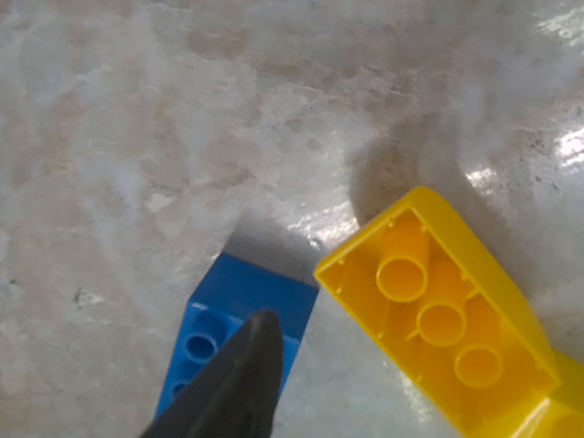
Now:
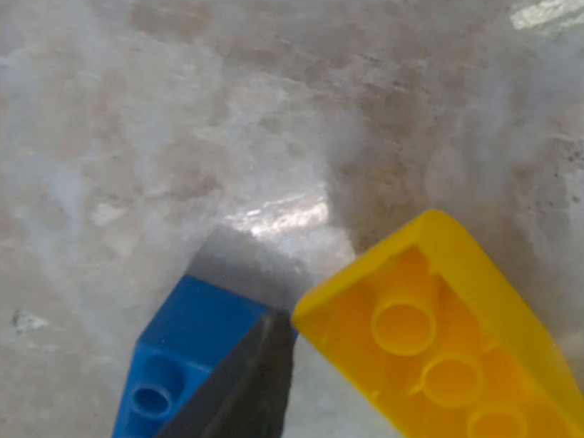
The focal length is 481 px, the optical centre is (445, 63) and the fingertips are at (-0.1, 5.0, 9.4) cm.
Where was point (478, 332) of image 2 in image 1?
[462, 281]
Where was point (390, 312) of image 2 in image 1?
[391, 266]
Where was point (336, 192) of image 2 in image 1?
[346, 179]
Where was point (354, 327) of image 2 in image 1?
[363, 280]
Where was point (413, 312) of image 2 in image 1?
[410, 265]
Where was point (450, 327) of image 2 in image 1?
[439, 277]
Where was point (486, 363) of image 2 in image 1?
[468, 307]
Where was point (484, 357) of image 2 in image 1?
[467, 303]
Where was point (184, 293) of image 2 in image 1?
[220, 268]
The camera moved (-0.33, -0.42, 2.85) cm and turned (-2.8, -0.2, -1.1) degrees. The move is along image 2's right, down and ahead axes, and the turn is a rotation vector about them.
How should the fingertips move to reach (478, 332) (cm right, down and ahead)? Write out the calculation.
Same point in image 1: (462, 281)
Lens distortion: small
Without the rotation = (462, 281) rotated by (2.8, 0.2, 1.1) degrees = (459, 254)
Shift in y = 254 - 332 = -78 px
Pixels from centre = 254 - 63 = 191 px
Depth = (focal length * move down - pixels from centre * move ahead) / shift = (481 * (-0.42) - 191 * 2.85) / (-78) = (-202.02 - 544.35) / (-78) = -746.37 / (-78) = 9.6 cm
Right of the camera: about 0.7 cm
Down from the camera: about 5.0 cm
From the fingertips = (right, down, depth) - fingertips = (0.7, 5.0, 9.6) - (-0.1, 5.0, 9.4) = (0.8, 0.0, 0.2) cm
Between the fingers? yes
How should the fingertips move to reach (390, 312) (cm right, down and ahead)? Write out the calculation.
Same point in image 1: (391, 266)
Lens distortion: small
Without the rotation = (391, 266) rotated by (2.8, 0.2, 1.1) degrees = (390, 238)
Shift in y = 238 - 312 = -74 px
Pixels from centre = 238 - 63 = 175 px
Depth = (focal length * move down - pixels from centre * move ahead) / shift = (481 * (-0.42) - 175 * 2.85) / (-74) = (-202.02 - 498.75) / (-74) = -700.77 / (-74) = 9.5 cm
Right of the camera: about -1.1 cm
Down from the camera: about 4.6 cm
From the fingertips = (right, down, depth) - fingertips = (-1.1, 4.6, 9.5) - (-0.1, 5.0, 9.4) = (-1.0, -0.4, 0.1) cm
Between the fingers? yes
